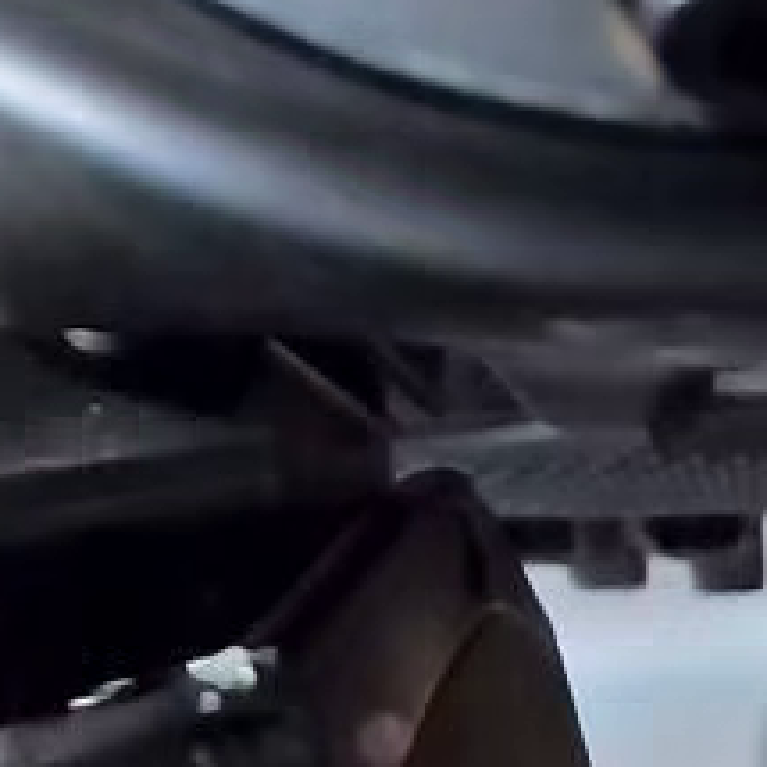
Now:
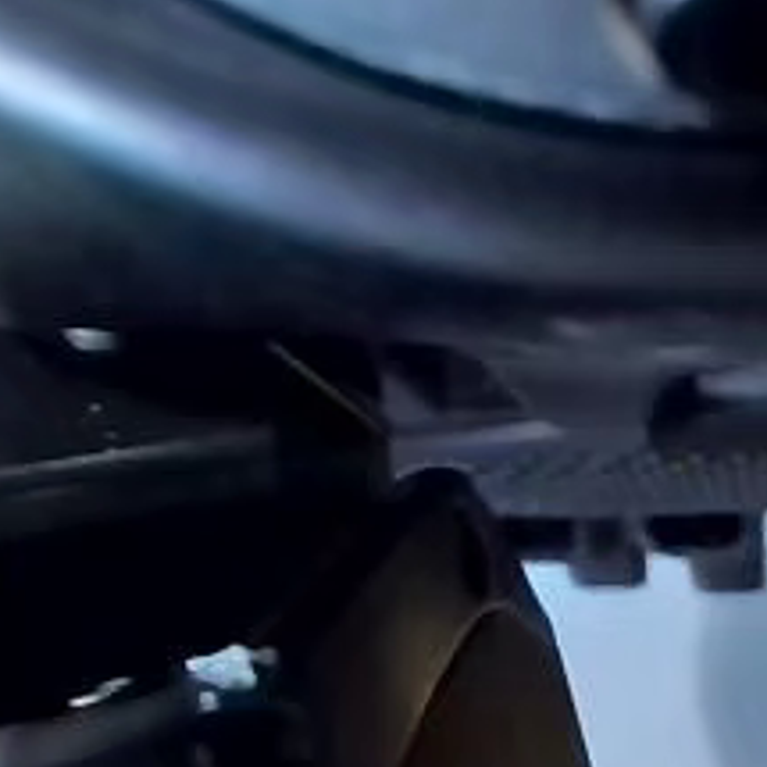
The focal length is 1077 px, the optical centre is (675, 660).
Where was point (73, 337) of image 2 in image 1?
on the gripper
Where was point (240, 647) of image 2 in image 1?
on the gripper
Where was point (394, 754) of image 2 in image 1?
on the gripper
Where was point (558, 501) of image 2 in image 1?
on the gripper
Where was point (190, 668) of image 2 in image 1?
on the gripper
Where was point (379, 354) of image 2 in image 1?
on the gripper
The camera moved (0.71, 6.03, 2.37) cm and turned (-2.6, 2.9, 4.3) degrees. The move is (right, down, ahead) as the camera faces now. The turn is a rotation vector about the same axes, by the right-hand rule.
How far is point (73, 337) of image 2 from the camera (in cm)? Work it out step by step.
Same point in image 1: it moves with the camera, so can't triangulate
Depth ≈ 6.4 cm
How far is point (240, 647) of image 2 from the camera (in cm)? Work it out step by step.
Same point in image 1: it moves with the camera, so can't triangulate
Depth ≈ 5.5 cm
